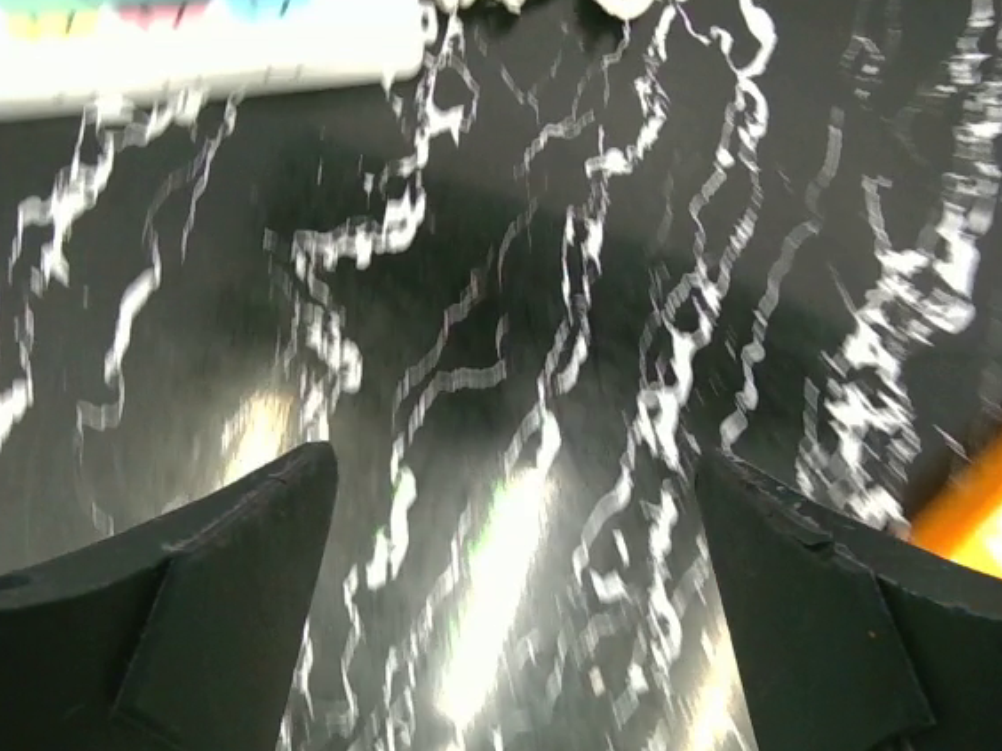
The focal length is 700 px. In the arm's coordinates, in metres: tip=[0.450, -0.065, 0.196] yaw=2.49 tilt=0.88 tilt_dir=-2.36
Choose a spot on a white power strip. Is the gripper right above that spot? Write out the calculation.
White power strip: at (356, 32)
Spot straight below the gripper: (455, 423)
Error right in the picture ≈ -0.047 m
Error up in the picture ≈ 0.168 m
Picture right, in the arm's axes = (cos(yaw), sin(yaw)) = (cos(2.49), sin(2.49)) = (-0.795, 0.606)
Picture up, in the arm's axes = (-sin(yaw), cos(yaw)) = (-0.606, -0.795)
Move = error right × picture right + error up × picture up = -0.047 × (-0.795, 0.606) + 0.168 × (-0.606, -0.795) = (-0.064, -0.162) m
Target = tip + move = (0.450, -0.065) + (-0.064, -0.162) = (0.386, -0.227) m
Distance to move = √((-0.064)² + (-0.162)²) = 0.174 m
Lined up (within 0.02 m)? 0.174 ≥ 0.02, so no
